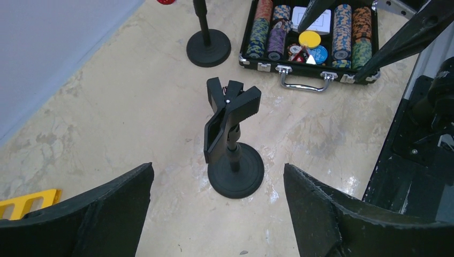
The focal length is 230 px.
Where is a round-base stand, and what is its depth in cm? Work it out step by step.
Location: (237, 184)
Edges: (215, 190), (260, 157)
Size in the image = sqrt((260 - 215)**2 + (190 - 157)**2) = 56 px
Actual size ~ 10.6 cm
Depth = focal length * actual size / size in the image = 230 * 10.6 / 56 = 43.5 cm
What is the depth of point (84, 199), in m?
0.088
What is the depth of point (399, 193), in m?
0.414
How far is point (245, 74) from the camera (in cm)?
53.8
